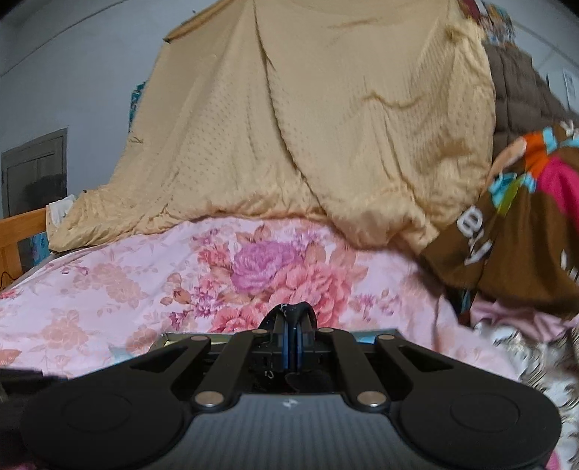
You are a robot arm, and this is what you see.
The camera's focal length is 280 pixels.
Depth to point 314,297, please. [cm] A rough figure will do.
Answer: 46 centimetres.
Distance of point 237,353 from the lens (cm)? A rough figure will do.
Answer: 8 centimetres.
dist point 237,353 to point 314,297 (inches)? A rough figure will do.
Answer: 16 inches.
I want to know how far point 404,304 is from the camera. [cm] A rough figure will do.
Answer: 45 centimetres.
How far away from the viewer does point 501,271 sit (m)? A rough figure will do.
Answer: 0.33 metres.
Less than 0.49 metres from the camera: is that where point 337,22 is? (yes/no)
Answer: No.
